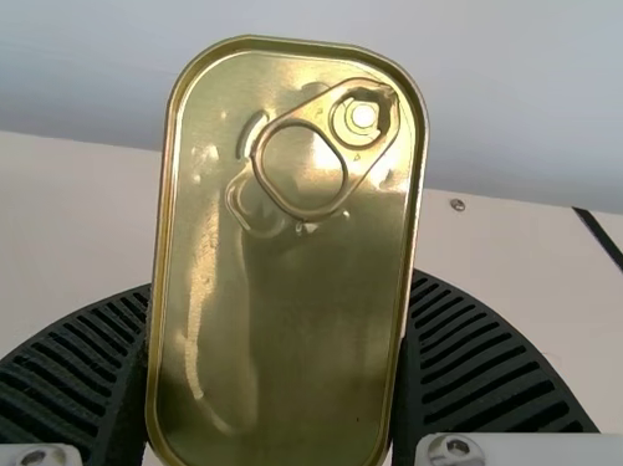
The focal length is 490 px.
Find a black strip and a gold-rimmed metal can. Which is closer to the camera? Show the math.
Black strip: pixel (588, 219), depth ≈ 51.4 cm
Gold-rimmed metal can: pixel (295, 141), depth ≈ 9.4 cm
Depths: 9.4 < 51.4
Answer: gold-rimmed metal can
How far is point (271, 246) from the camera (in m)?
0.096
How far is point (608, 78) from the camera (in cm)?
44.5
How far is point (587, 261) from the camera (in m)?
0.454
